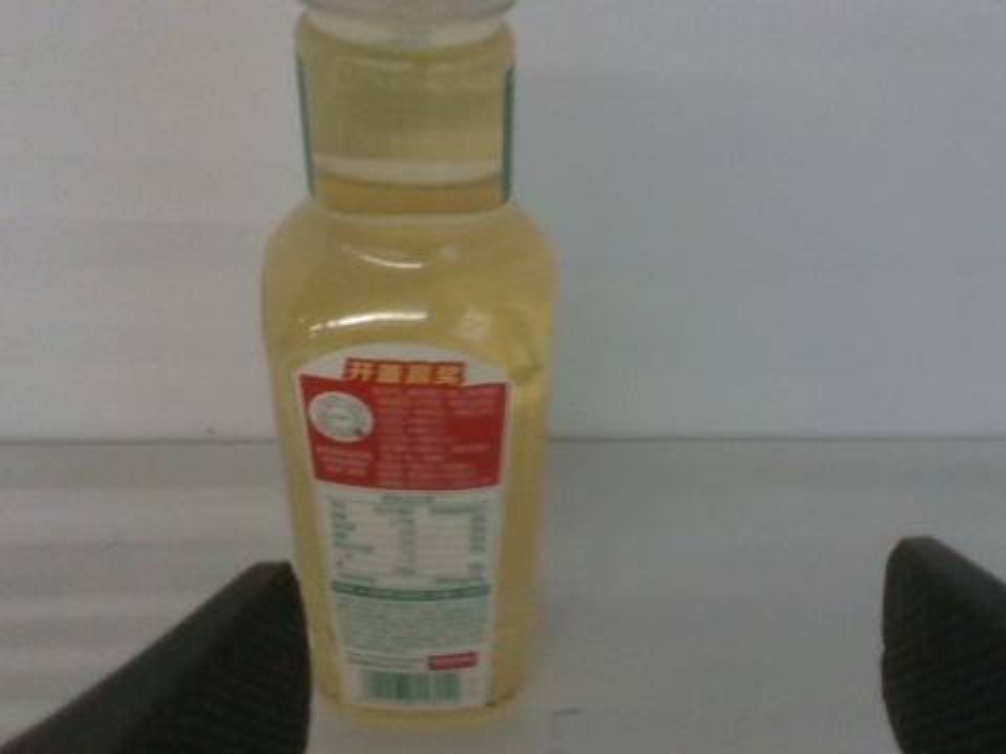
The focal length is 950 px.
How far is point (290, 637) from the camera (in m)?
0.107
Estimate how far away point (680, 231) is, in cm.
32.2
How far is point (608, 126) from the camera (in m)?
0.298
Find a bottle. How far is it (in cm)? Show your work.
Location: (409, 254)
Edge pixels: (269, 359), (548, 359)
Size in the image = 548 - 269 = 279 px
Real size ≈ 5.7 cm
Distance from the camera = focal length · real size / size in the image = 950 · 5.7 / 279 = 19.4 cm
